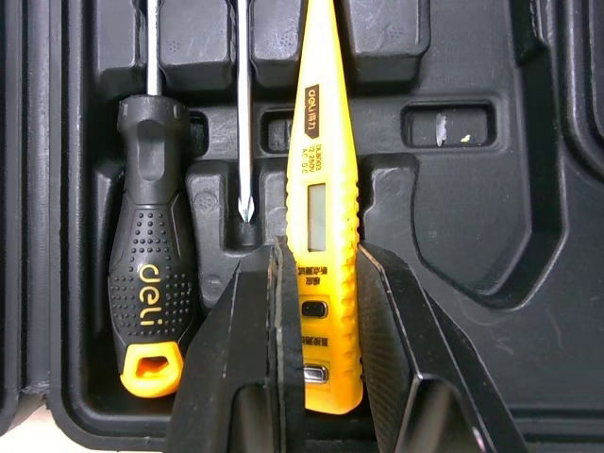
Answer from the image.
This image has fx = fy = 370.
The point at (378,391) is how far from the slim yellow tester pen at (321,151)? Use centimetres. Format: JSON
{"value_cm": 5.7}

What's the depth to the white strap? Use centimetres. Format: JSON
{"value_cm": null}

